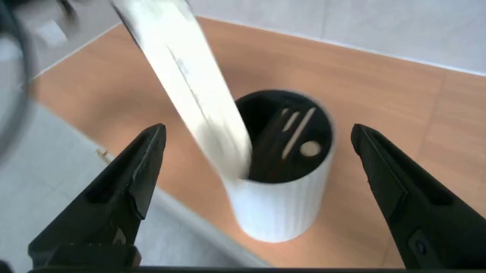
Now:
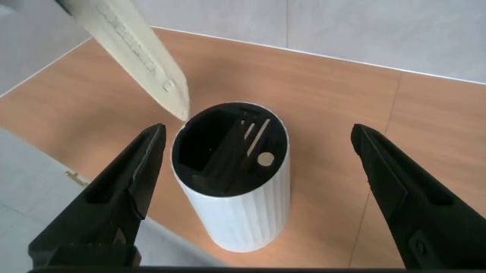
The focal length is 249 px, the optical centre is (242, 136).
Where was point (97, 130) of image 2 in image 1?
[128, 111]
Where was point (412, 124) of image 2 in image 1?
[455, 126]
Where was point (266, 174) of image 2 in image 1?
[310, 164]
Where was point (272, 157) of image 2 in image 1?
[318, 147]
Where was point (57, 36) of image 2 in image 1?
[92, 18]
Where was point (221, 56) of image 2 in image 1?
[252, 45]
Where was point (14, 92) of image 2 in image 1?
[51, 71]
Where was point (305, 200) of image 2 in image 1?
[336, 195]
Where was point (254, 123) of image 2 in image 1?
[298, 112]
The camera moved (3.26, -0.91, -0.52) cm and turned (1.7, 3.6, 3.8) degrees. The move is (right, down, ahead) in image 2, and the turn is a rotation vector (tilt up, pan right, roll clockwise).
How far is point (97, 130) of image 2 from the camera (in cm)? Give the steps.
In image 1: (128, 111)
Lens distortion: small
Corrected for the turn = (128, 111) rotated by (-1.7, -3.6, -3.8) degrees = (108, 126)
Disparity in x = 108 - 97 = 11 px
Pixels from centre = 108 - 242 = -134 px
Depth = (focal length * move right - pixels from centre * move ahead) / disparity = (249 * 3.26 - (-134) * (-0.52)) / 11 = (811.74 - 69.68) / 11 = 742.06 / 11 = 67.5 cm
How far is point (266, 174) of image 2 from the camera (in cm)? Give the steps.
In image 1: (310, 164)
Lens distortion: small
Corrected for the turn = (310, 164) rotated by (-1.7, -3.6, -3.8) degrees = (296, 167)
Disparity in x = 296 - 266 = 30 px
Pixels from centre = 296 - 242 = 54 px
Depth = (focal length * move right - pixels from centre * move ahead) / disparity = (249 * 3.26 - 54 * (-0.52)) / 30 = (811.74 - (-28.08)) / 30 = 839.82 / 30 = 28.0 cm
